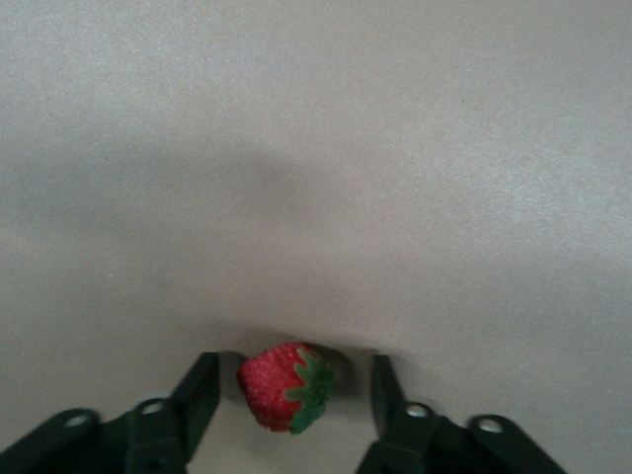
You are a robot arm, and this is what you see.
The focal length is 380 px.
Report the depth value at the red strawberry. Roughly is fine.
Around 134 mm.
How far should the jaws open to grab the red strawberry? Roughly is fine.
Around 33 mm.
